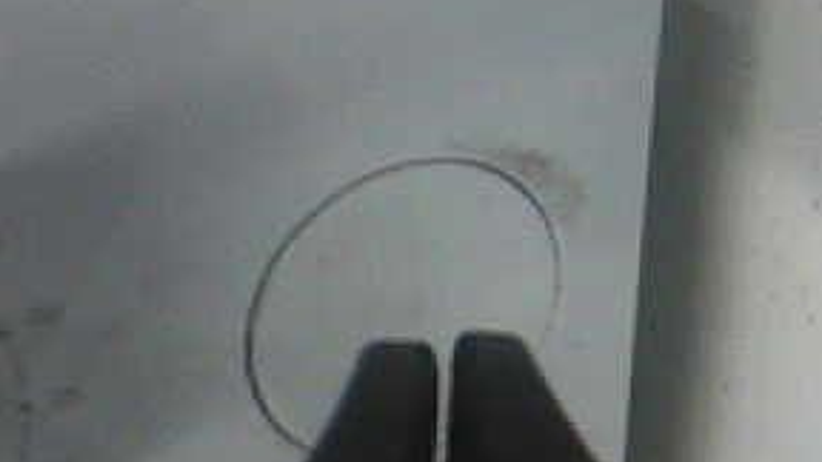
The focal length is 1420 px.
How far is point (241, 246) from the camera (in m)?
0.14
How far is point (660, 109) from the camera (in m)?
0.18
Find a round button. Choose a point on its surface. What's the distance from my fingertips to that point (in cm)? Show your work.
Where the fingertips would meet: at (433, 442), depth ≈ 12.0 cm
Round button: at (426, 252), depth ≈ 14.6 cm
Ahead = object depth - fingertip depth = 14.6 - 12.0 = 2.6 cm
Right of the fingertips ≈ -0.1 cm
Down from the fingertips ≈ -1.3 cm
Straight-line distance = √(ahead² + right² + down²) = √(2.6² + (-0.1)² + (-1.3)²) = 2.9 cm
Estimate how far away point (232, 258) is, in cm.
13.6
